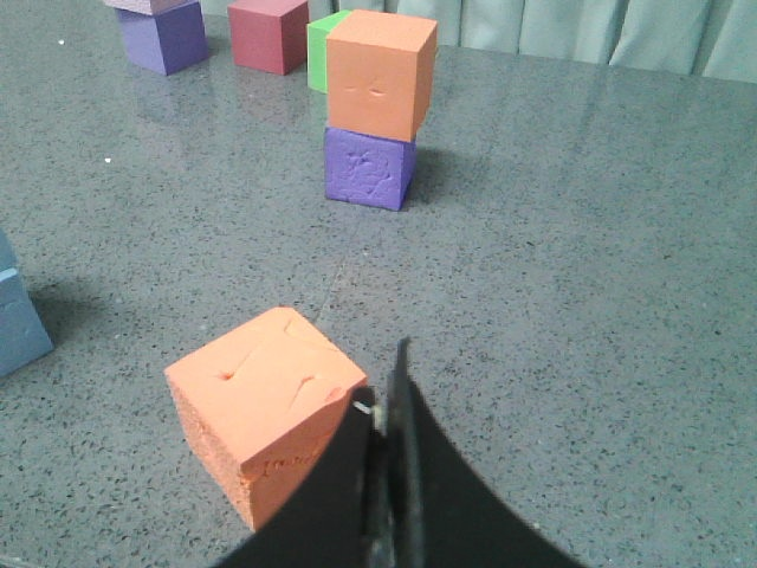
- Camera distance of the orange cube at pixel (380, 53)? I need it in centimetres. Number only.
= 36.5
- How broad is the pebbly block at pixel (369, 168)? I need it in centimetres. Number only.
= 6.5
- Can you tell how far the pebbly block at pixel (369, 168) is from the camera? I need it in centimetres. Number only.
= 42.1
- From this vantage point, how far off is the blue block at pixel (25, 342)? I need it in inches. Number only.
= 12.3
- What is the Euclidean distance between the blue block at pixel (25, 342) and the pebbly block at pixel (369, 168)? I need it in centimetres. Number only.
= 24.0
